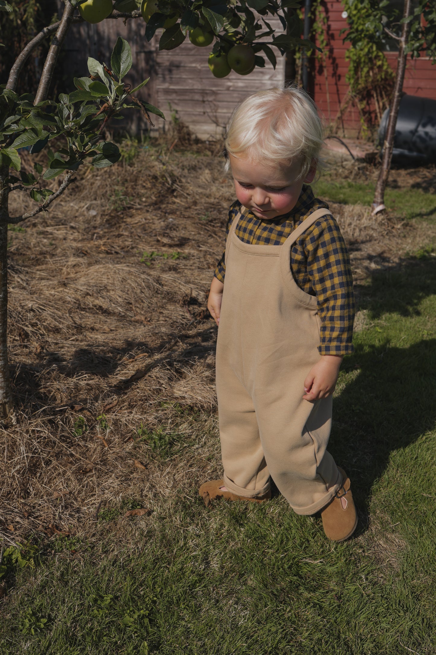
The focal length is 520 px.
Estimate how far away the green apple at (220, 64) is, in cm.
217.2
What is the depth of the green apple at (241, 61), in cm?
208.4
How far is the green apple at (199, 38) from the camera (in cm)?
198.6
